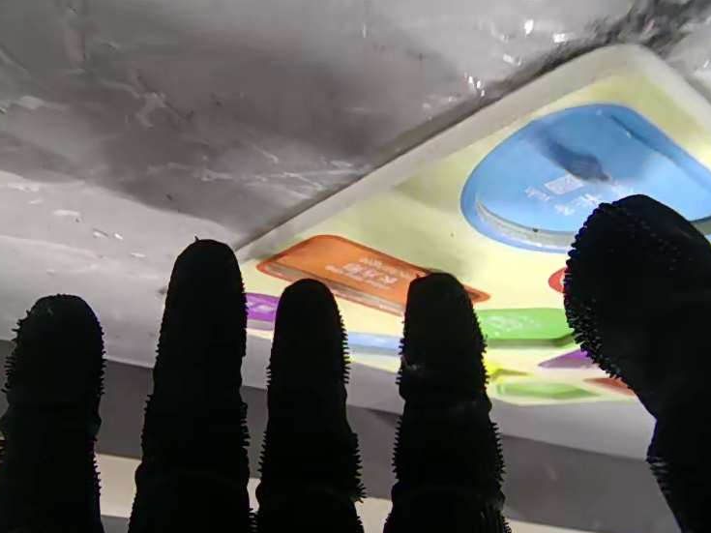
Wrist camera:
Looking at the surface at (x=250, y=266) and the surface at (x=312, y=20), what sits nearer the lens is the surface at (x=312, y=20).
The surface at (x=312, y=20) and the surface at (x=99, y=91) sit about 4.2 cm from each other.
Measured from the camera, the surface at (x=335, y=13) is 7.0 cm away.
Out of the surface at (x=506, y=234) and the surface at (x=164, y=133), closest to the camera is the surface at (x=164, y=133).
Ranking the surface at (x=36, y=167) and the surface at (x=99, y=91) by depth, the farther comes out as the surface at (x=36, y=167).
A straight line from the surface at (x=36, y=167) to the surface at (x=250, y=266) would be 6.6 cm long.
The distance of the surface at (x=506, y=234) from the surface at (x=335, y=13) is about 7.0 cm.
